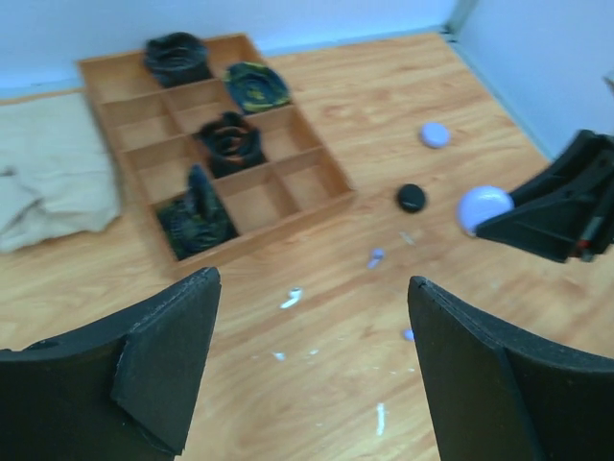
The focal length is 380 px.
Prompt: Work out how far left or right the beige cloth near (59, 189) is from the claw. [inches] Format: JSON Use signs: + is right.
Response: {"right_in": -11.1}

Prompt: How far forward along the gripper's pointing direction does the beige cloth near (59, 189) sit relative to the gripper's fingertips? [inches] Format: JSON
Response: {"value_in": 8.2}

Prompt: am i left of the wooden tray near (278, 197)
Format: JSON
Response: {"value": false}

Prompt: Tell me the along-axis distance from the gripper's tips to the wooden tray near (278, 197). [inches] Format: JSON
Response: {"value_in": 11.7}

